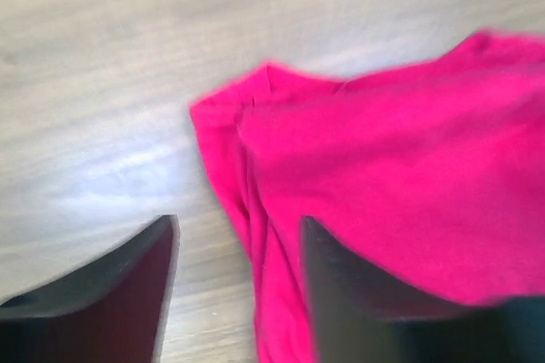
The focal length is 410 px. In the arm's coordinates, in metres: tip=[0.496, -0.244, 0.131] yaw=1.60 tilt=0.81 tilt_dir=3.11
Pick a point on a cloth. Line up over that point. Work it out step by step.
Cloth: pixel (435, 164)
Spot straight below the gripper: (234, 193)
Gap right in the image ≈ 0.122 m
Gap up in the image ≈ 0.017 m
Image right, in the arm's axes = (cos(yaw), sin(yaw)) = (cos(1.60), sin(1.60)) = (-0.029, 1.000)
Image up, in the arm's axes = (-sin(yaw), cos(yaw)) = (-1.000, -0.029)
Move = gap right × image right + gap up × image up = 0.122 × (-0.029, 1.000) + 0.017 × (-1.000, -0.029) = (-0.021, 0.122) m
New position = tip + move = (0.496, -0.244) + (-0.021, 0.122) = (0.475, -0.122) m
Distance to move = √((-0.021)² + 0.122²) = 0.124 m
Lined up before the move (within 0.02 m)? 0.124 ≥ 0.02, so no
